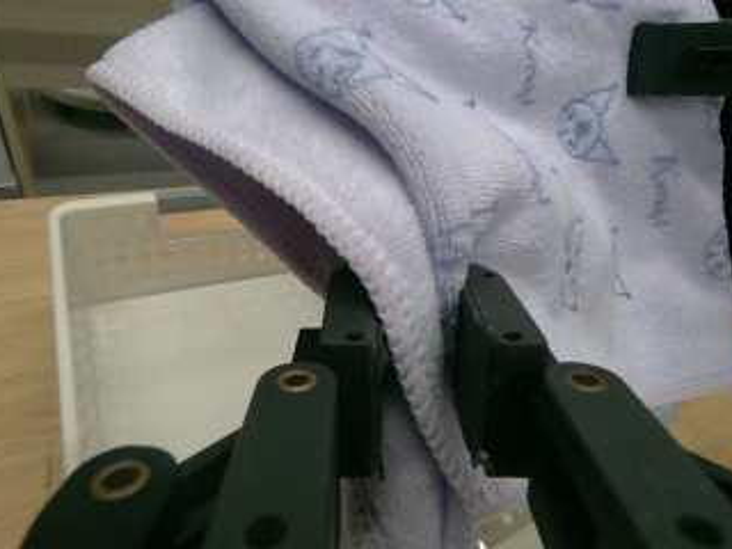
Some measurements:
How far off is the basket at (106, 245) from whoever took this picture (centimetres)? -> 33.9 centimetres.
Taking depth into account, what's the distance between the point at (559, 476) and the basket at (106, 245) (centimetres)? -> 34.3 centimetres.
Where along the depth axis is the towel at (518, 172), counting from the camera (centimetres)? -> 10.6 centimetres.
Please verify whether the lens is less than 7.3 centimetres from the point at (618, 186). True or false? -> False.
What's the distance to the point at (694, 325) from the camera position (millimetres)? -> 174 millimetres.
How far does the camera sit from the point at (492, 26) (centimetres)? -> 14.0 centimetres.
